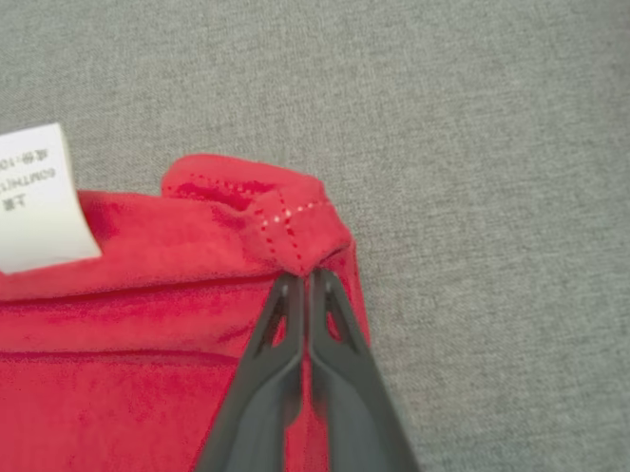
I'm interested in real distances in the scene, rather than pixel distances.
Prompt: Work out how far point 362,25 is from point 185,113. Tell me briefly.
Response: About 3.0 inches apart.

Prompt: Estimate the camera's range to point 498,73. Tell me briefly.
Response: About 6.6 inches from the camera.

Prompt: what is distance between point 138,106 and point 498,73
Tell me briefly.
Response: Best guess: 5.2 inches.

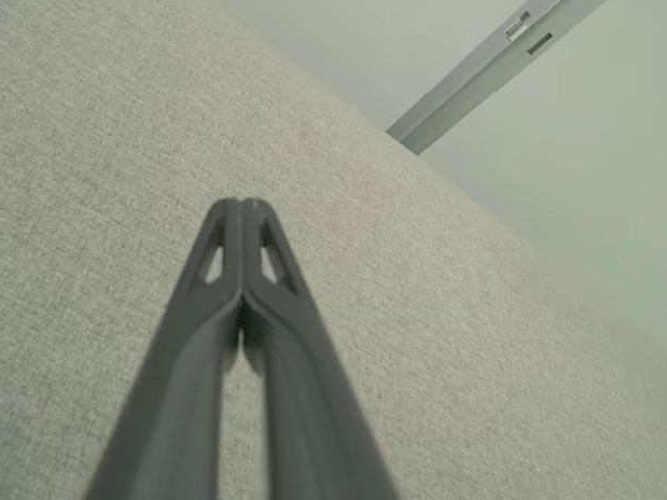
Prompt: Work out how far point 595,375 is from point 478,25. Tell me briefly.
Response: About 18.5 inches apart.

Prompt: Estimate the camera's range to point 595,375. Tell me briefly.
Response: About 17.4 inches from the camera.

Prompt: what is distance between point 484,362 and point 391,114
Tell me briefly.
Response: Best guess: 20.9 inches.

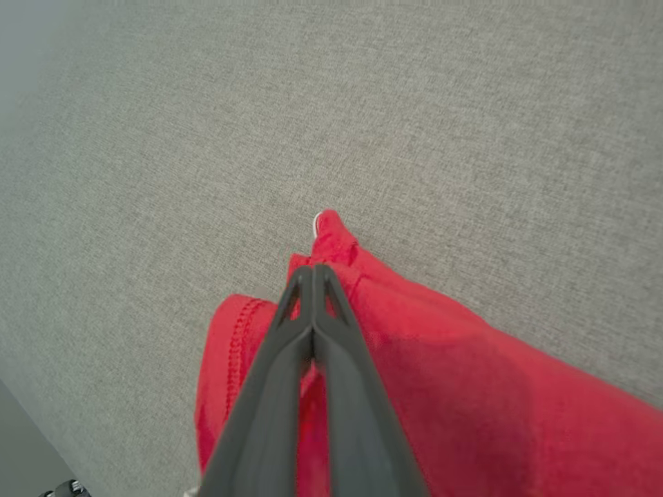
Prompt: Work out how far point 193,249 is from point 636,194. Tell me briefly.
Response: About 8.1 inches apart.

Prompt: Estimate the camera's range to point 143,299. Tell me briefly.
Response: About 7.6 inches from the camera.

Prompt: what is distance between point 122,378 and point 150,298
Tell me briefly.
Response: Best guess: 2.0 inches.

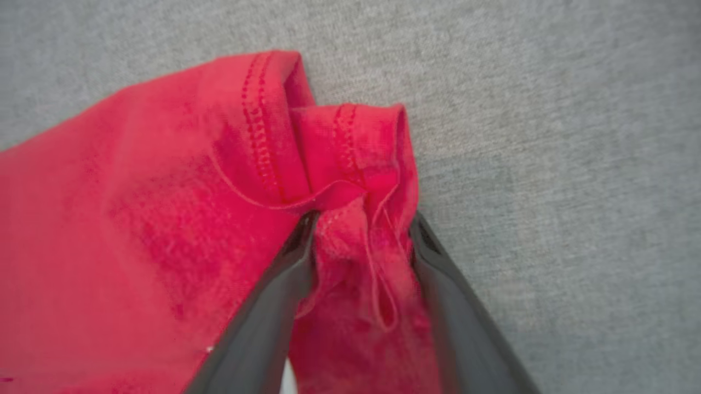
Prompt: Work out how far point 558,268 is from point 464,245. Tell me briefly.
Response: About 1.2 inches apart.

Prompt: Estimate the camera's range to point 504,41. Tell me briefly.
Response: About 3.2 inches from the camera.

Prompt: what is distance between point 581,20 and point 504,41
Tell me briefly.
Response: Best guess: 0.9 inches.

